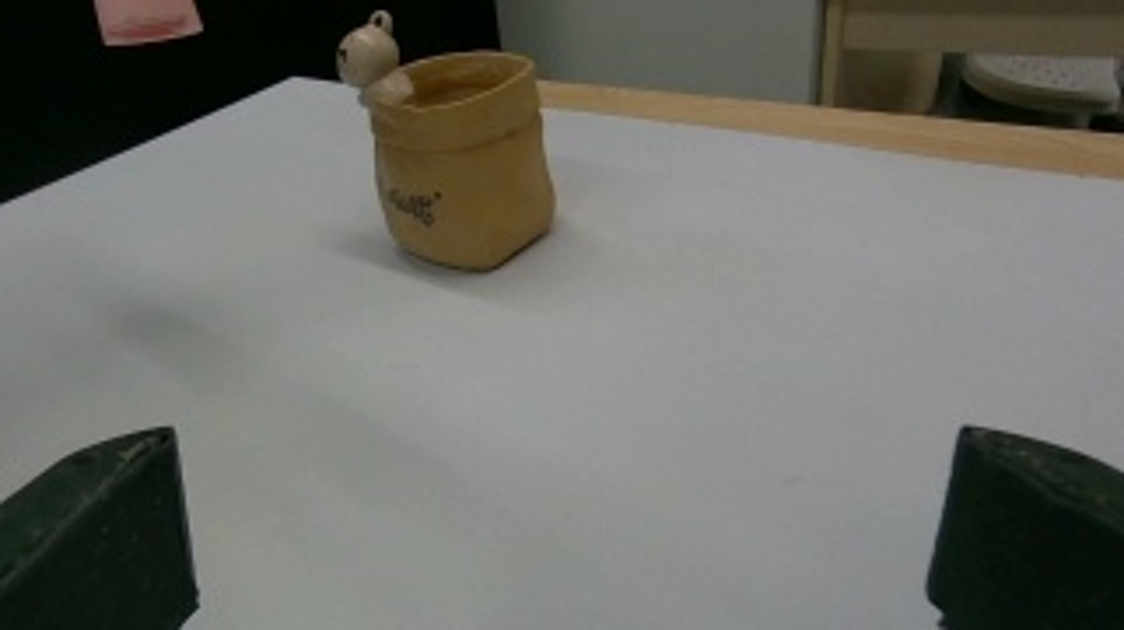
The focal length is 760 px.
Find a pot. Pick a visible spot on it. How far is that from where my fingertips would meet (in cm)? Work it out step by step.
Where the fingertips would meet: at (549, 446), depth ≈ 11.2 cm
Pot: at (456, 155), depth ≈ 31.5 cm
Ahead = object depth − fingertip depth = 31.5 − 11.2 = 20.3 cm
Right of the fingertips ≈ -2.2 cm
Down from the fingertips ≈ -10.8 cm
Total distance = √(ahead² + right² + down²) = √(20.3² + (-2.2)² + (-10.8)²) = 23.1 cm
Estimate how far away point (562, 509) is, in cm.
22.7
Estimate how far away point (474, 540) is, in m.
0.224
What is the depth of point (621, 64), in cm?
154.5
